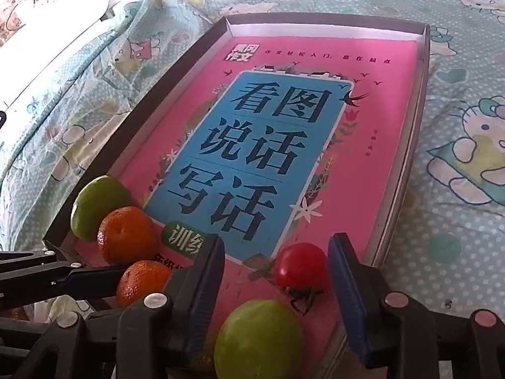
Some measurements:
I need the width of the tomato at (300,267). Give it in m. My estimate is 0.029 metres.
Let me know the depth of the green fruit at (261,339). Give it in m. About 0.113 metres from the camera.
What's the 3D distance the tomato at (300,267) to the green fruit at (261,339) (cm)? Estimated: 4.2 centimetres.
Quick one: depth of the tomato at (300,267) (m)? Somewhere near 0.142 metres.
